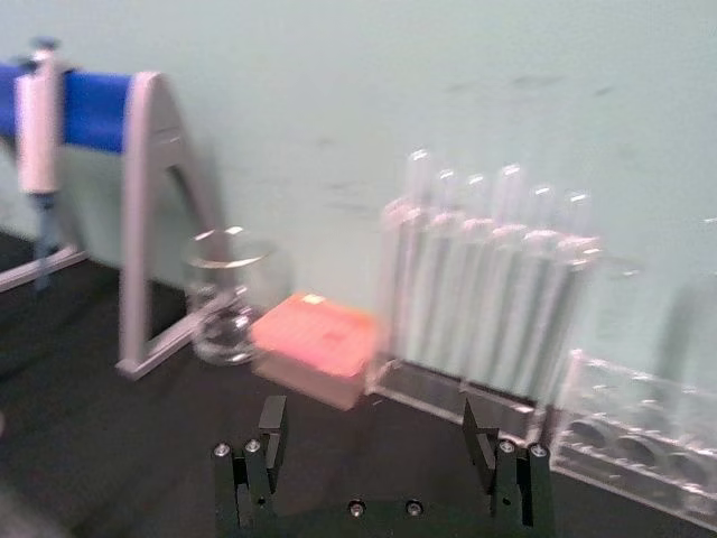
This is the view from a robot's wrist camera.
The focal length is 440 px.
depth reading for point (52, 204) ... 0.421m.
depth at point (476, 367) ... 0.439m.
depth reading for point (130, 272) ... 0.402m.
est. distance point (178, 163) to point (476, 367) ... 0.349m.
